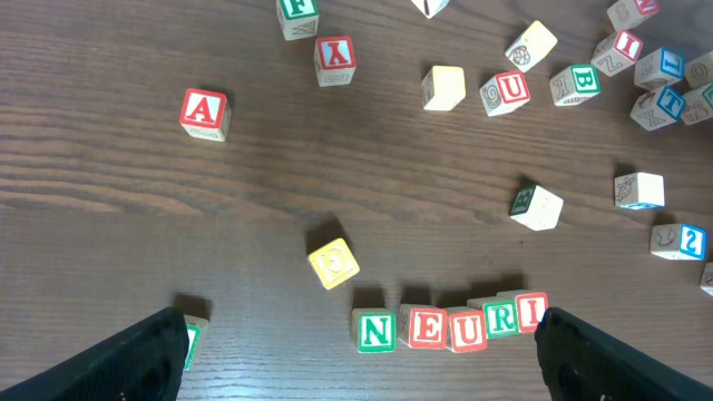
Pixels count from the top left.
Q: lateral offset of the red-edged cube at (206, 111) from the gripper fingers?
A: 4.6 inches left.
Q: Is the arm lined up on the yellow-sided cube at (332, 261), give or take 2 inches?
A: No.
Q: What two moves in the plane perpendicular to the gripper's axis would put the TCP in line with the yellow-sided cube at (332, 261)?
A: 0.8 inches left, 3.6 inches down.
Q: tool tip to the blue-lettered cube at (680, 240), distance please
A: Roughly 15.6 inches.
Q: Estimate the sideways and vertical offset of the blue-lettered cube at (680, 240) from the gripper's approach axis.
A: 12.1 inches right, 4.4 inches down.
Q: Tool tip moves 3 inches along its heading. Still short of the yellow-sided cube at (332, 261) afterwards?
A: Yes.
